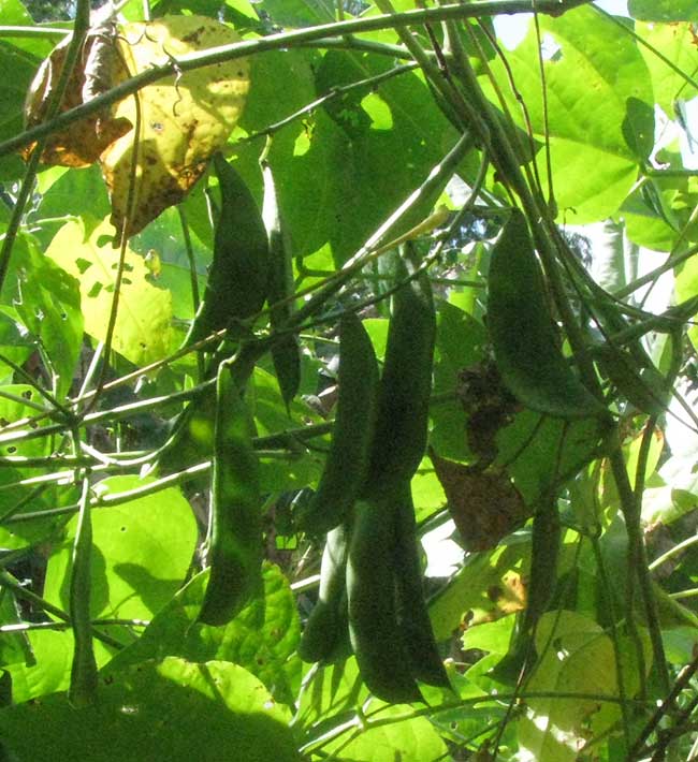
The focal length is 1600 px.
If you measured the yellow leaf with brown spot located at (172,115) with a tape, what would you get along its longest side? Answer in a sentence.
The length of the yellow leaf with brown spot located at (172,115) is about 9.3 centimetres.
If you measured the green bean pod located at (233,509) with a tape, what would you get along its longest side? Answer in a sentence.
The length of the green bean pod located at (233,509) is about 9.2 centimetres.
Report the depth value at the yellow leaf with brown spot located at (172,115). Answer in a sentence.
The distance from the camera to the yellow leaf with brown spot located at (172,115) is 64.8 centimetres.
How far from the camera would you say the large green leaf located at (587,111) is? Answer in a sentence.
The depth of the large green leaf located at (587,111) is 78.7 centimetres.
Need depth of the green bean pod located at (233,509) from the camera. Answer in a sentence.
The range from the camera to the green bean pod located at (233,509) is 57.3 centimetres.
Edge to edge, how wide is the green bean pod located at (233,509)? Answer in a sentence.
The estimated width of the green bean pod located at (233,509) is 1.7 centimetres.
